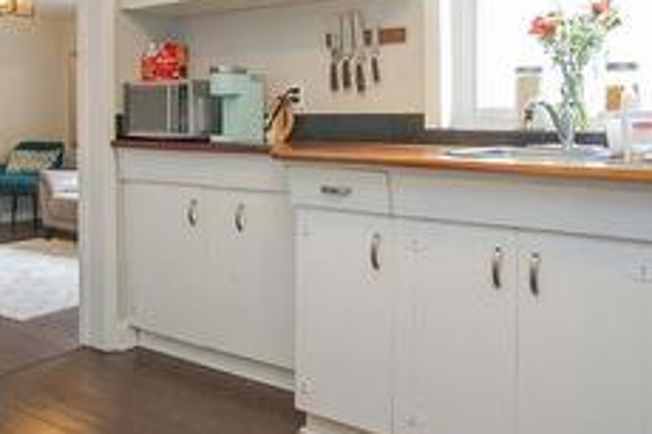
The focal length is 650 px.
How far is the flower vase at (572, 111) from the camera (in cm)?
214.5
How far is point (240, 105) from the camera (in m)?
2.811
